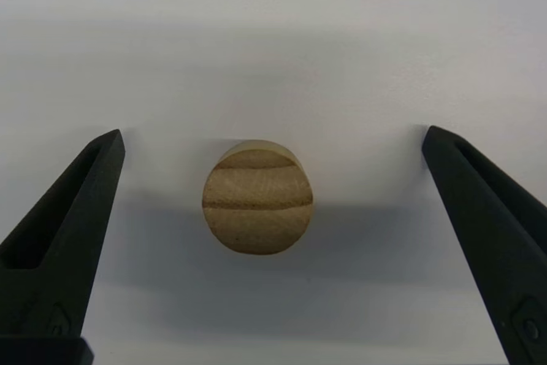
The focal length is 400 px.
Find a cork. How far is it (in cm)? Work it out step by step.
Location: (257, 197)
Edges: (202, 197), (313, 197)
Apparent span = 313 - 202 = 111 px
Physical span ≈ 3.1 cm
Depth = focal length · physical span / apparent span = 400 · 3.1 / 111 = 11.2 cm
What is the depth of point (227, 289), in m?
0.144
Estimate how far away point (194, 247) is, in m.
0.142
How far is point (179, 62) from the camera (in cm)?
12.8
